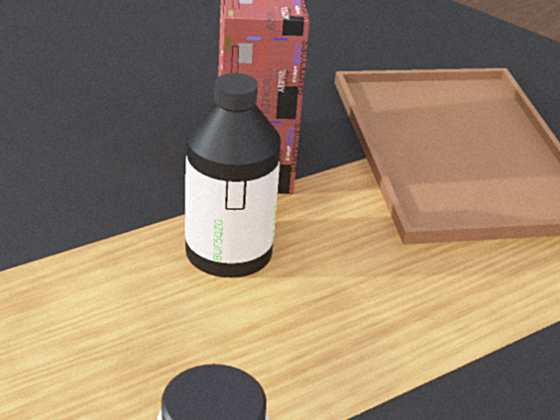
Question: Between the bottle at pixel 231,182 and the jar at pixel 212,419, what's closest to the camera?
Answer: the jar

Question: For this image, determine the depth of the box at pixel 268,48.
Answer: 0.761 meters

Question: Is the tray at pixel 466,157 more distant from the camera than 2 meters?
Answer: no

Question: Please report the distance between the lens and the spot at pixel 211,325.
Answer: 0.710 meters

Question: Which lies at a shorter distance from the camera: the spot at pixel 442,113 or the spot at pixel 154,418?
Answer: the spot at pixel 154,418

